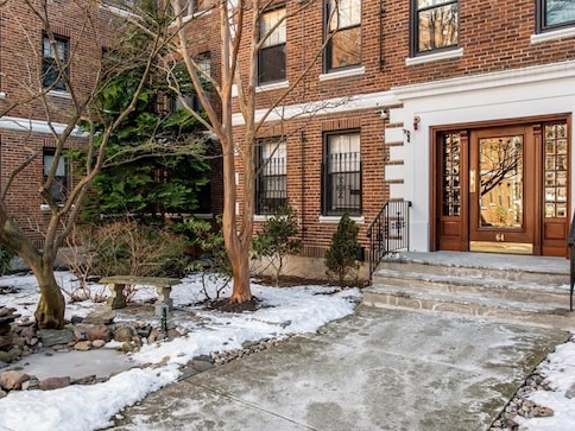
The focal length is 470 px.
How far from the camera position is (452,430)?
3.48 metres

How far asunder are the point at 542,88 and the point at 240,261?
5.65 m

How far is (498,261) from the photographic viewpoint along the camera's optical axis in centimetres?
742

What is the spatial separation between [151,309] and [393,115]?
18.9ft

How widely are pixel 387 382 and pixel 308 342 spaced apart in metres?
1.47

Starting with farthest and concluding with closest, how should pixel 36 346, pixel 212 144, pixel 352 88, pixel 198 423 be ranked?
pixel 212 144
pixel 352 88
pixel 36 346
pixel 198 423

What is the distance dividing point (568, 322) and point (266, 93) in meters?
7.93

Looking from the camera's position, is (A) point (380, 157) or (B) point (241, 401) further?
(A) point (380, 157)

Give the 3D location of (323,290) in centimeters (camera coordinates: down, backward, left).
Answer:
(139, -879, -68)

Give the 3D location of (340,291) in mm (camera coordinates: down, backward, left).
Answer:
(1385, -8605, -965)

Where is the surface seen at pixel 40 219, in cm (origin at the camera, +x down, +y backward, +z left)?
(9, -1236, 642)

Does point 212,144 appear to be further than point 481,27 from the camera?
Yes

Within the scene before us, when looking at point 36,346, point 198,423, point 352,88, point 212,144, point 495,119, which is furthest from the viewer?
point 212,144

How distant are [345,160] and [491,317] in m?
4.85

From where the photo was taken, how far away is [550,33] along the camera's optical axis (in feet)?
25.1

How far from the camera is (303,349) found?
5.42 metres

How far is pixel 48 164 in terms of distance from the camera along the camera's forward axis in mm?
12822

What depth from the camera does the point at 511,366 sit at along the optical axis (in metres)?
4.75

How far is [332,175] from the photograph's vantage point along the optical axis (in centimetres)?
1039

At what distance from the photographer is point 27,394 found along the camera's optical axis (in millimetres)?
3926

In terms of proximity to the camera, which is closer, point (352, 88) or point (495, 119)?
point (495, 119)

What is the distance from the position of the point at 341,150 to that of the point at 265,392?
692 cm

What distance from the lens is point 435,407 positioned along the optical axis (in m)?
3.86
